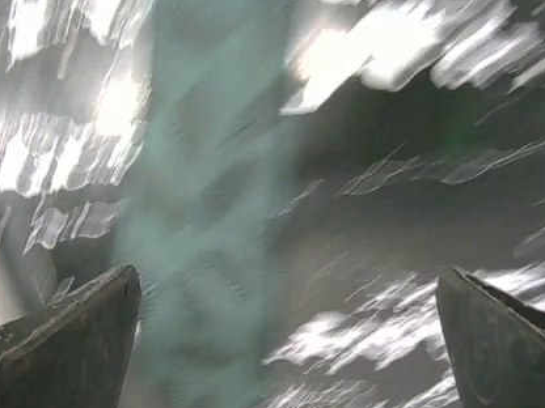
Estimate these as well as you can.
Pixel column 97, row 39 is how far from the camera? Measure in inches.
Approx. 9.5 in
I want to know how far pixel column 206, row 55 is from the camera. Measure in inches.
Approx. 9.2 in
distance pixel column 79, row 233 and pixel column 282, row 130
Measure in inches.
Approx. 4.8 in
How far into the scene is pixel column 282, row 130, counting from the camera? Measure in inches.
Approx. 9.4 in
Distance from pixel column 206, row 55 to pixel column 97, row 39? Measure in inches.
Approx. 2.0 in
